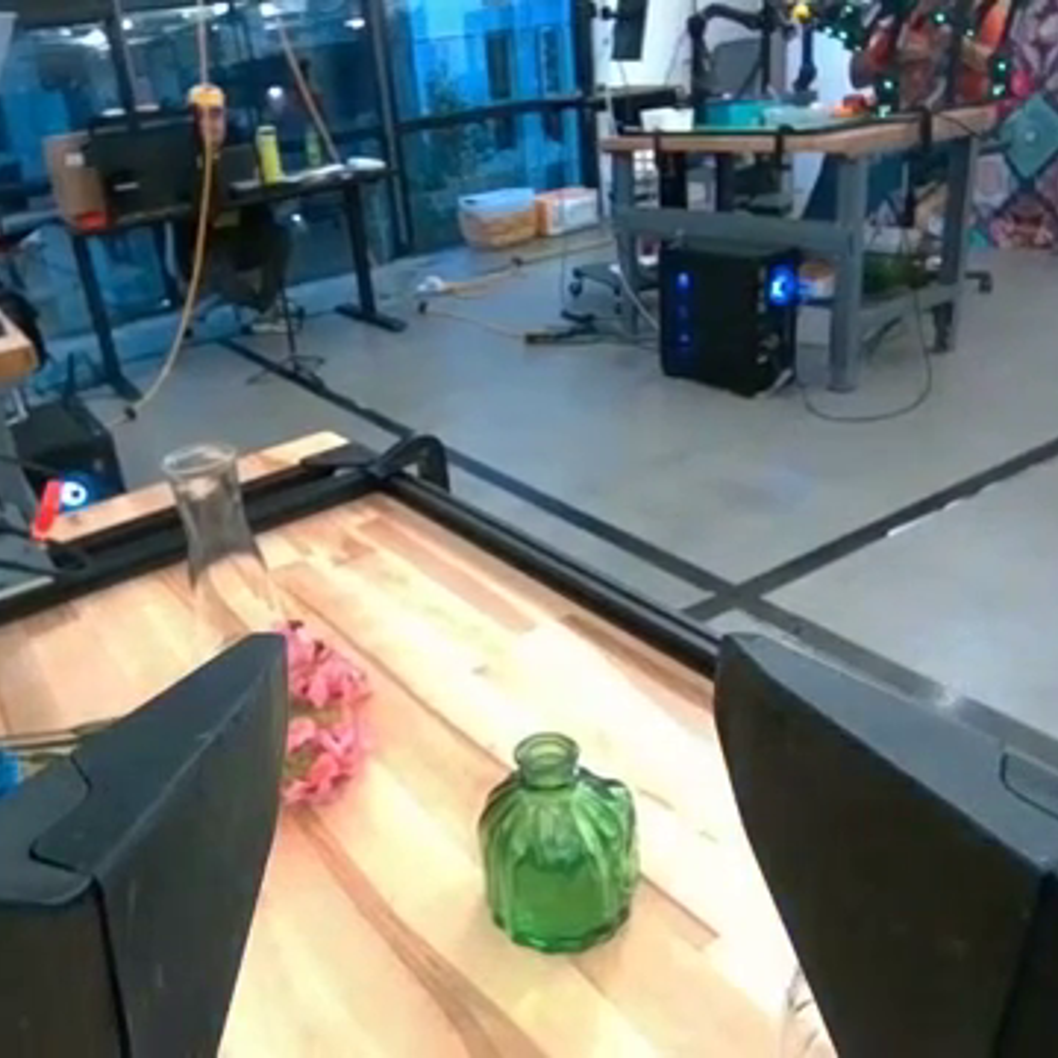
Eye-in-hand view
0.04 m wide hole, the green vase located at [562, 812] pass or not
no
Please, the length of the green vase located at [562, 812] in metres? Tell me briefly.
0.087 m or so.
